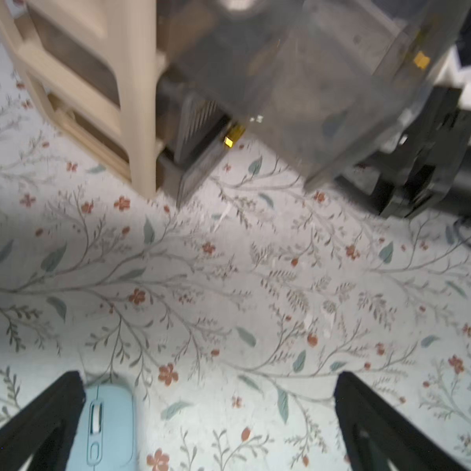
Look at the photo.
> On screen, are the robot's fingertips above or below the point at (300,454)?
Above
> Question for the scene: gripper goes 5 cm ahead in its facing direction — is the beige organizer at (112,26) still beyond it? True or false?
True
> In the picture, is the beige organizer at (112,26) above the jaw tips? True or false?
True
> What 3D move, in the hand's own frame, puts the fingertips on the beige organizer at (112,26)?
4.7 cm to the left, 11.5 cm up, 9.8 cm forward
